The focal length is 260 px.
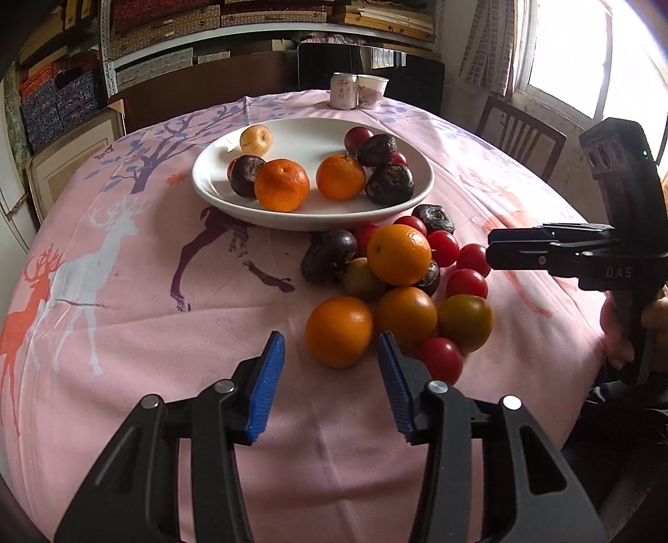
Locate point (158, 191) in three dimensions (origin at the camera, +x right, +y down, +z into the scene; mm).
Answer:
(-213, -103, 253)

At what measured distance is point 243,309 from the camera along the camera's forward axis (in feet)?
0.53

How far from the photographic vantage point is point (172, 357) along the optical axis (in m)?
0.13

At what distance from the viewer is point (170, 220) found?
21.8 centimetres

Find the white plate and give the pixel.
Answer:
(234,201)

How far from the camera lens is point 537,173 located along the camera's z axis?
0.68 metres

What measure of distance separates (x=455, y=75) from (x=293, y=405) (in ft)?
6.17

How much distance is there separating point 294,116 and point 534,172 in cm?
87.8

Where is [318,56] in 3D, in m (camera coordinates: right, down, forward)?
(-0.135, -2.473, 2.117)

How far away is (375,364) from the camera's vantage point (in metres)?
0.14

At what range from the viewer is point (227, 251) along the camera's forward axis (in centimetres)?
19.6

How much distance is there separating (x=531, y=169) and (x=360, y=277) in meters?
1.00

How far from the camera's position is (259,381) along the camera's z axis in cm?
8.0

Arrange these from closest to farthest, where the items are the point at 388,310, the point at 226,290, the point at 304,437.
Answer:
the point at 304,437 < the point at 388,310 < the point at 226,290

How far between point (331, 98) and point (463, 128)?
4.254 feet

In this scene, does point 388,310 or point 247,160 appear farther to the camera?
point 247,160

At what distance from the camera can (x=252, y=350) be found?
0.471 ft

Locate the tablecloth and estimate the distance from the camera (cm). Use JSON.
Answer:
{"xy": [125, 334], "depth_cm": 13.8}

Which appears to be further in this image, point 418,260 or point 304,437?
point 418,260
